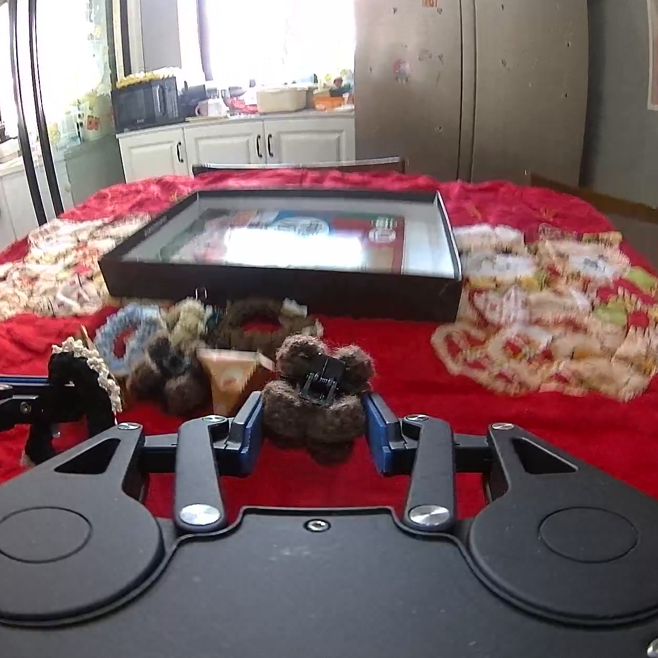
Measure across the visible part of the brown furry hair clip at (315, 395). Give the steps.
True size ~ 3.8 cm
Opposite edges: (305, 448), (326, 345)
Size in the image = sqrt((326 - 305)**2 + (448 - 345)**2) = 105 px
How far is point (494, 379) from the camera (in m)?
0.229
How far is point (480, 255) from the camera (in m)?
0.379
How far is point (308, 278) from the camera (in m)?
0.291
